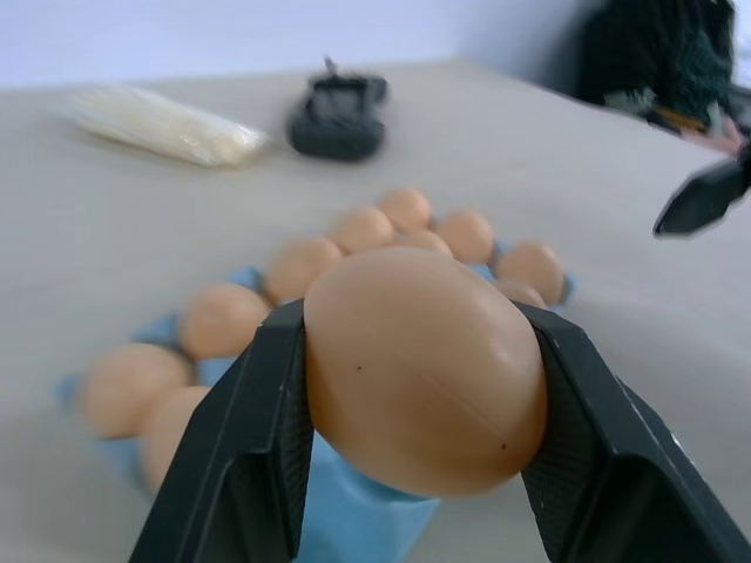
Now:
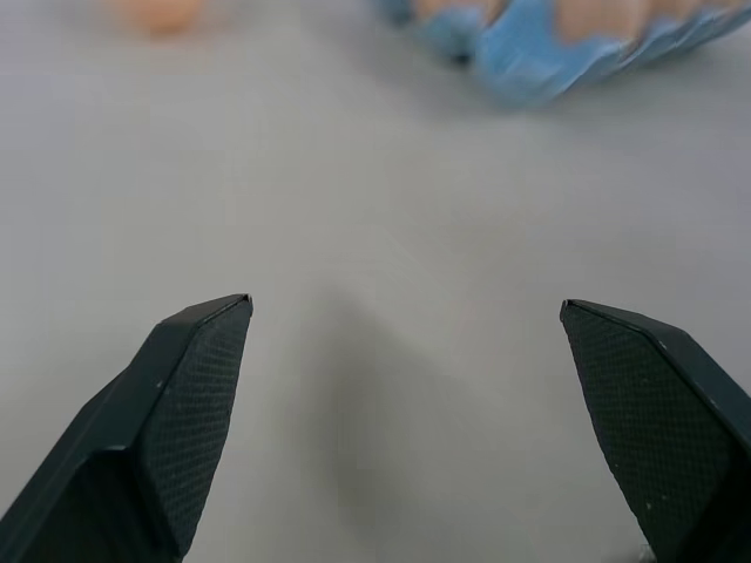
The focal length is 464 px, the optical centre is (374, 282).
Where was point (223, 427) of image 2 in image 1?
on the gripper
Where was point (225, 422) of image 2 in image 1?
on the gripper
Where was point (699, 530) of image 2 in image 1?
on the gripper
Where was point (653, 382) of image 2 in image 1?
on the gripper
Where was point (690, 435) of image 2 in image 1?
on the gripper
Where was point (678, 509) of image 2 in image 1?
on the gripper
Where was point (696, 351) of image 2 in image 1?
on the gripper
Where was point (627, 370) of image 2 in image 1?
on the gripper
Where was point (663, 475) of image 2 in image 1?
on the gripper
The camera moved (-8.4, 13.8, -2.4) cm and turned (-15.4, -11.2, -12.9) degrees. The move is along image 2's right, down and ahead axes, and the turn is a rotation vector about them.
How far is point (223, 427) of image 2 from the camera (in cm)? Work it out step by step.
In image 1: it moves with the camera, so can't triangulate
Estimated depth: about 8.3 cm
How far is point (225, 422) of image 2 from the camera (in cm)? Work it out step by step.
In image 1: it moves with the camera, so can't triangulate
Estimated depth: about 8.5 cm
